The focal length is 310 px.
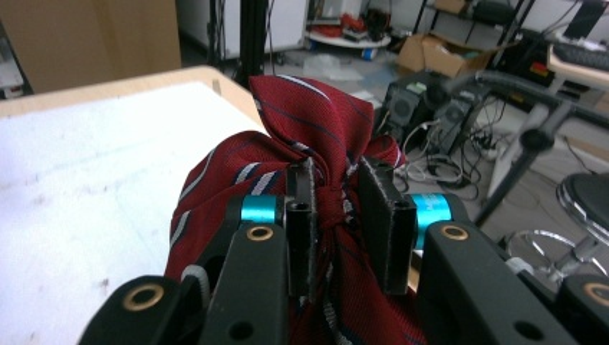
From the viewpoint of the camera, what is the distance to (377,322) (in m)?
0.09

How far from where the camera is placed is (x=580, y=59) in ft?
3.38

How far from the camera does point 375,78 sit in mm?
2456

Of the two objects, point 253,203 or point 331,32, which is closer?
point 253,203

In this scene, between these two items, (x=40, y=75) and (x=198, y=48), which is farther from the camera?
(x=198, y=48)

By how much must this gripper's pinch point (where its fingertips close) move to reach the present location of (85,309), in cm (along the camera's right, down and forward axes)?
(-17.3, 9.7, 12.0)

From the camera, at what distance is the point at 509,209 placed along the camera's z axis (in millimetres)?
1425

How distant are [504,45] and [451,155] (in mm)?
1169

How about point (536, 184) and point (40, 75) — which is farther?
point (536, 184)

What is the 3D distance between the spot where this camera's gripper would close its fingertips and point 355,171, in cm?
1.8

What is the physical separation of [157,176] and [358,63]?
255.9 cm

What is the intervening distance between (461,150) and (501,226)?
21.18 inches

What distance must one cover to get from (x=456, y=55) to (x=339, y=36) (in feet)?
3.19

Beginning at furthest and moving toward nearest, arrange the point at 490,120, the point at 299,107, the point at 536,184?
the point at 490,120 → the point at 536,184 → the point at 299,107

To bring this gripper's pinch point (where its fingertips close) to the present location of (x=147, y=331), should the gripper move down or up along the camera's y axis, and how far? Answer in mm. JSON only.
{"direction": "down", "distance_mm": 17}

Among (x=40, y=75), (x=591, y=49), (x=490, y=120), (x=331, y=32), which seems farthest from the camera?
(x=331, y=32)

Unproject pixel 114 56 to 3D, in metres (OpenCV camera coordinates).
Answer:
(-0.977, -0.593, 1.594)

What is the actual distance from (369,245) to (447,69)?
7.994 ft

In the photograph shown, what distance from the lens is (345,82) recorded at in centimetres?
229.7

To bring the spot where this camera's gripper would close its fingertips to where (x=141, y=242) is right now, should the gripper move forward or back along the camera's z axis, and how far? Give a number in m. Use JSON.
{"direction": "forward", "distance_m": 0.172}

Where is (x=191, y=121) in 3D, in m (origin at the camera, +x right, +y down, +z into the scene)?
(-0.162, -0.073, 0.450)

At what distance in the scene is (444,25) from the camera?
112.59 inches

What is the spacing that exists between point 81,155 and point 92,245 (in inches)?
5.54

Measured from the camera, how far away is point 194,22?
210.3 cm

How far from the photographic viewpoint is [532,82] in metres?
2.21

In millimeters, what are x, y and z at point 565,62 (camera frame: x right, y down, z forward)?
(857, -360, 1018)

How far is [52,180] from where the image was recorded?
0.33 metres
